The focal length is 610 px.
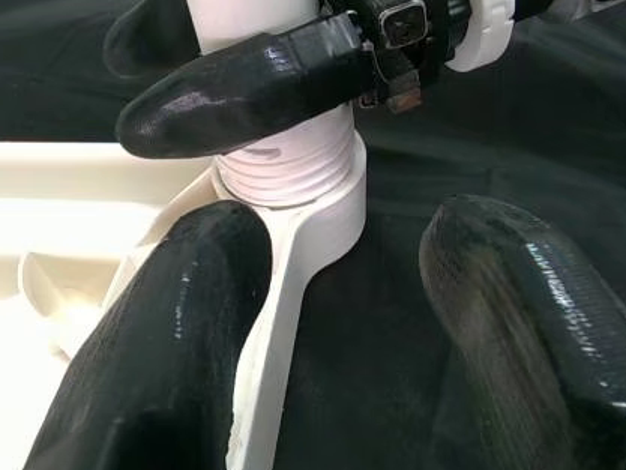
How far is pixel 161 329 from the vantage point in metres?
0.066

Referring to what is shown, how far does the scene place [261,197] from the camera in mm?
231

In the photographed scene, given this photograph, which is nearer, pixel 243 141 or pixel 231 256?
pixel 231 256

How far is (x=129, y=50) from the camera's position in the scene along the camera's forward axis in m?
0.222

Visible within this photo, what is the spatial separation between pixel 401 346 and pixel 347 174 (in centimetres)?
6.9

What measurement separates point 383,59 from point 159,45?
95 mm

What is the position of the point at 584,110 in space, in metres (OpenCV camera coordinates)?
(0.137, -0.063, 0.311)

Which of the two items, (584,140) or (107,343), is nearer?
(107,343)

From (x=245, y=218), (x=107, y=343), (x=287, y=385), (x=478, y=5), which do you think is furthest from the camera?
(x=287, y=385)

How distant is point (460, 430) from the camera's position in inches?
8.60

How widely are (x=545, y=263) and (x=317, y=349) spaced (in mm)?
180

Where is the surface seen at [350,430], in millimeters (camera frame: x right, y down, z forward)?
(13, 69, 223)

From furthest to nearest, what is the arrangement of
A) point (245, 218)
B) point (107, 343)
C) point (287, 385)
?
1. point (287, 385)
2. point (245, 218)
3. point (107, 343)

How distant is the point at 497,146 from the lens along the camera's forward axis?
0.302 metres

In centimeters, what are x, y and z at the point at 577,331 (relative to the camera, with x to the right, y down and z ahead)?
(2.7, 1.0, 6.4)

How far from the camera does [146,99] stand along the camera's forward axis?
168 millimetres

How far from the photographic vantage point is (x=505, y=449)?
7.2 cm

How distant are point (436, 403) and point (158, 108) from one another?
0.464 feet

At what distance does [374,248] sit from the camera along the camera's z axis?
0.898ft

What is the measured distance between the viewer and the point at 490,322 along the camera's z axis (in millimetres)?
76

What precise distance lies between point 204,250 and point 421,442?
162mm

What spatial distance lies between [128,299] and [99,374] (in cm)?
1.2
